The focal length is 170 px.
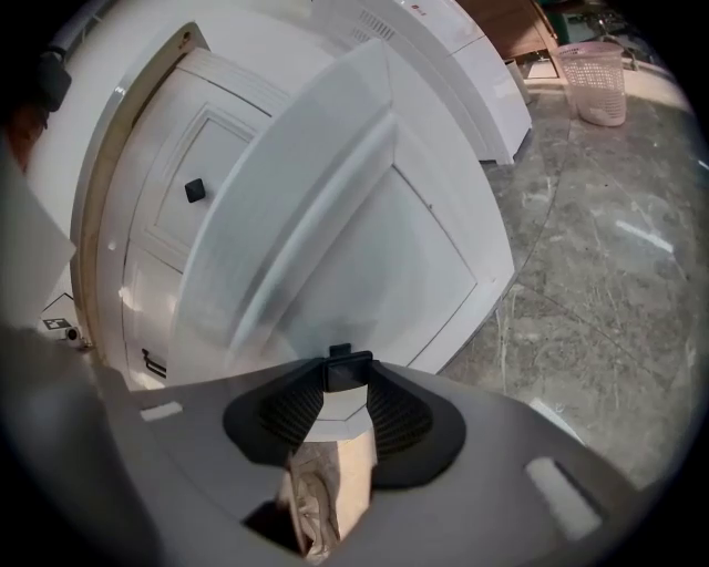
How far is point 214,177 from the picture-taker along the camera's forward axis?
18.8 centimetres

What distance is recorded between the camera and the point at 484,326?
308mm

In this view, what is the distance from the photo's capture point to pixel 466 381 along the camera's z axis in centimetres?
29.3

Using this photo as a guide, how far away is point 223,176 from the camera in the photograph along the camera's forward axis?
192 mm

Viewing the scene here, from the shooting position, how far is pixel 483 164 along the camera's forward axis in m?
0.480

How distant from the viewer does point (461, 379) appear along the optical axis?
305mm
